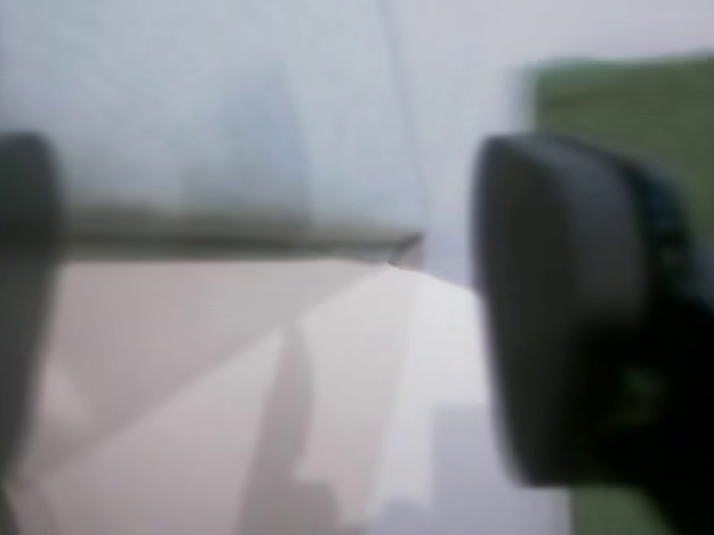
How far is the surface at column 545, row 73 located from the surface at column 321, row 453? Best guess: 0.139 m.
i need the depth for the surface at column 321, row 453 0.277 m or so.
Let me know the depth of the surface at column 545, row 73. Maybe 0.234 m.
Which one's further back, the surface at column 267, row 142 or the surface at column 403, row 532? It would be the surface at column 403, row 532.
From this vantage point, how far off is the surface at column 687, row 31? Looks like 0.215 m.
